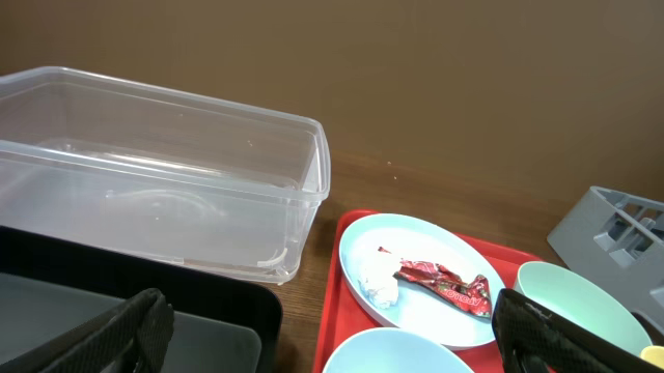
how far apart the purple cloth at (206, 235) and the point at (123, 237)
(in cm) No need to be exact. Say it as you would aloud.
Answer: Not found
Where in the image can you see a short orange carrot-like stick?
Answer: Short orange carrot-like stick not found
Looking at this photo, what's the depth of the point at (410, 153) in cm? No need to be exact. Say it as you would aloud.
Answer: Sixty-three centimetres
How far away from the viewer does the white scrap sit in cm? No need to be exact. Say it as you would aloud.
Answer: Thirty-two centimetres
